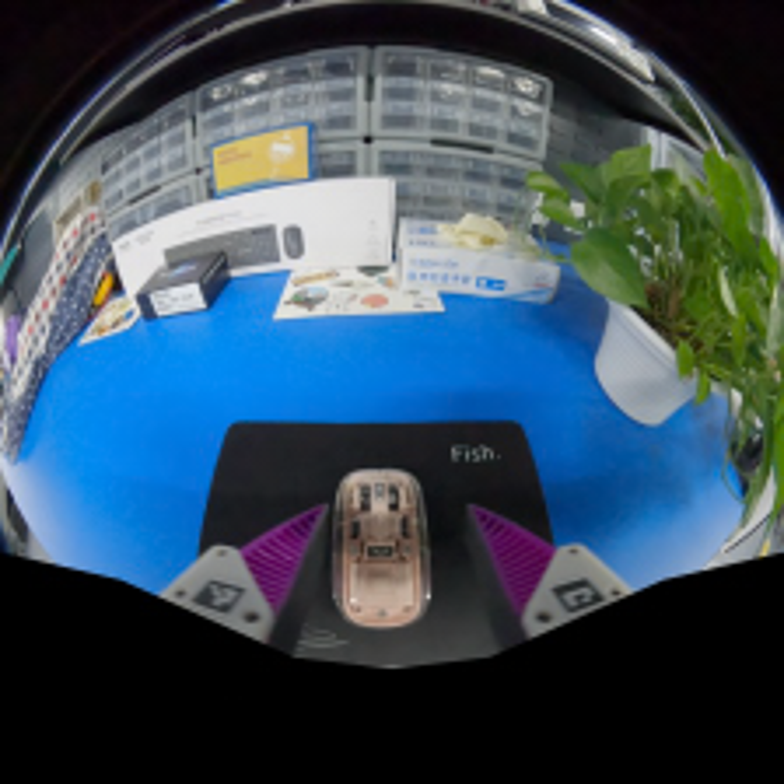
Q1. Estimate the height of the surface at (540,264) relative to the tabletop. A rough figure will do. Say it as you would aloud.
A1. sixty-one millimetres

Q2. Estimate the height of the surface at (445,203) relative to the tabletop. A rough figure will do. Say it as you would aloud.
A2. ninety-two millimetres

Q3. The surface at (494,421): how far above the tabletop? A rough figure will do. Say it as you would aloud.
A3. zero millimetres

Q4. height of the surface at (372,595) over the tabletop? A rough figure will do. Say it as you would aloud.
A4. twenty-seven millimetres

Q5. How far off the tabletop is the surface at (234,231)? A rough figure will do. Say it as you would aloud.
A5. eighty-five millimetres

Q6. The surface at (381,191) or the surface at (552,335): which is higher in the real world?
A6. the surface at (381,191)

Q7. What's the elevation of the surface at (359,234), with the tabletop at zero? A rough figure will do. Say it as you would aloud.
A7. fifty-seven millimetres

